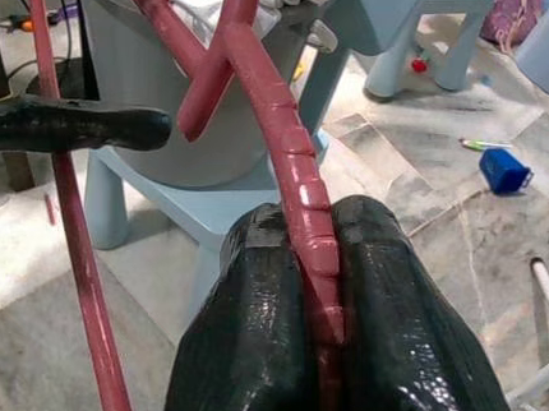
Input: In this picture, how far from the camera is the point at (485, 156) (cm)? Digits only.
Output: 131.1
Input: What's the range from the camera to the ridged red bar seen at (290, 158) (cm)? Digits only.
Output: 8.0
Input: Could you check if the point at (222, 21) is closer to the camera than 13 cm? True or false?
Output: True.
